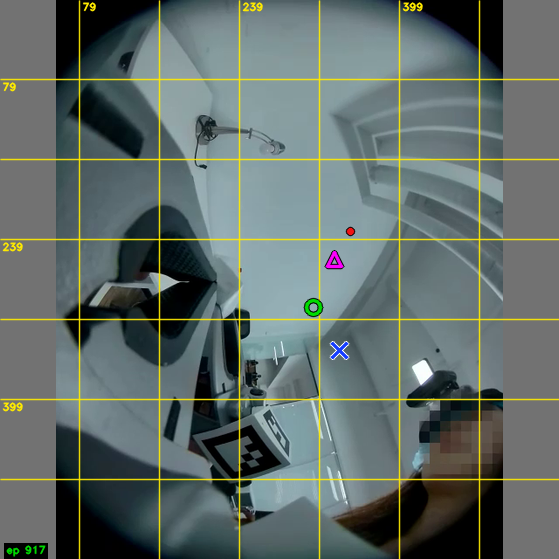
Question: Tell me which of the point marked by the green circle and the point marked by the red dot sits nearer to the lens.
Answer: point marked by the red dot

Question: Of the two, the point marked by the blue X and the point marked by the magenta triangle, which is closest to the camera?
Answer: point marked by the magenta triangle

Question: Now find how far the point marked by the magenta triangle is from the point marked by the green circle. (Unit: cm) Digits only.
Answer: 68.3

